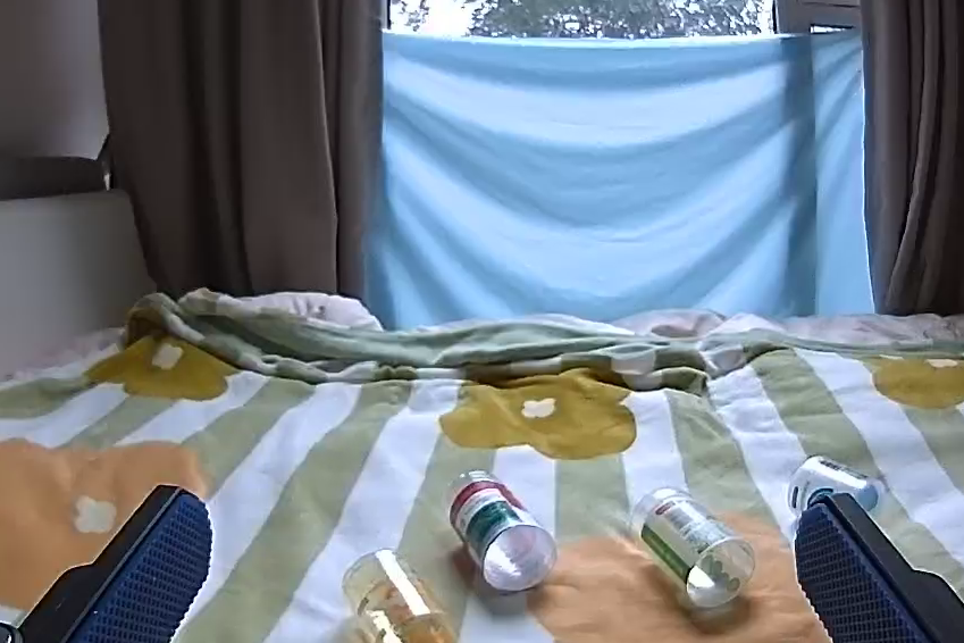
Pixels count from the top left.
If every pixel's x is replaced by the image width minus x, which side of the red cup at pixel x=500, y=532 does the green cup at pixel x=695, y=548 land on, left or right?
left
If a laser dot intended for the red cup at pixel x=500, y=532 fell on the green cup at pixel x=695, y=548, would the dot be off to the right or left of where it should be?
right
